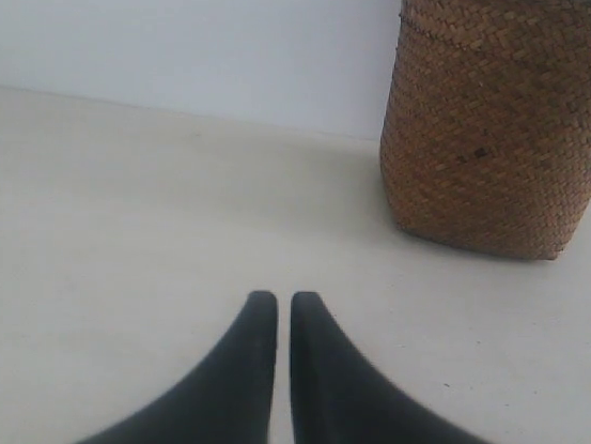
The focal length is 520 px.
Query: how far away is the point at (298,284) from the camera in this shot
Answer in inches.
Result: approx. 16.9 inches
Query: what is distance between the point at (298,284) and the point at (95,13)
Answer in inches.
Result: approx. 16.6 inches
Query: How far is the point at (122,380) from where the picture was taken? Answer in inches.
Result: approx. 13.0 inches
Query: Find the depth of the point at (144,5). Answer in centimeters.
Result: approx. 60.6 centimeters
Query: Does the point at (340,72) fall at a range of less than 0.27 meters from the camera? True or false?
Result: false
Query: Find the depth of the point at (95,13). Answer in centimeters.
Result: approx. 61.4 centimeters
